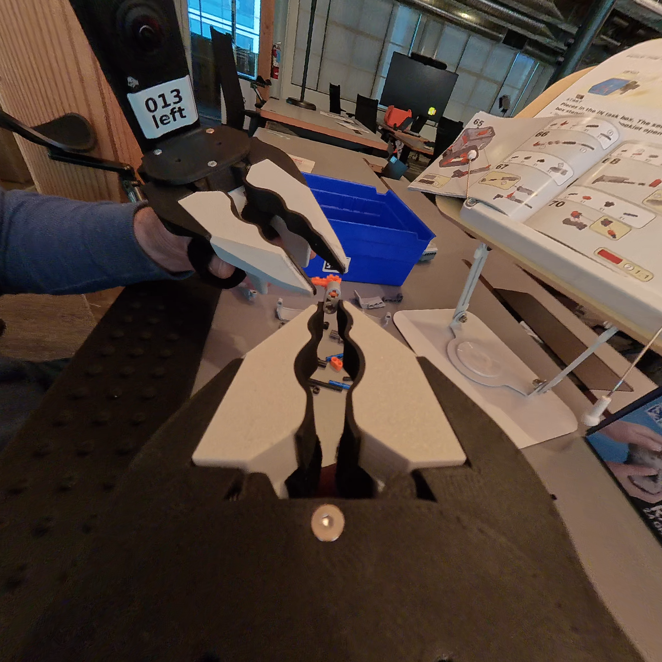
Measured in 3D, the distance from the surface at 272,109 to the surface at 516,342 is 1892 mm.
Of the surface at 114,399 and the surface at 307,214, the one in front from the camera's view is the surface at 307,214.
The direct distance between the surface at 114,399 and the surface at 156,38 works out to 232 mm.
The picture puts the surface at 156,38 at a depth of 147 mm.
Of the surface at 599,544 and the surface at 516,342, the camera is farther from the surface at 516,342.
Judging by eye, the surface at 133,278 is 295 mm from the camera.
Looking through the camera, the surface at 272,109 is about 1638 mm away.
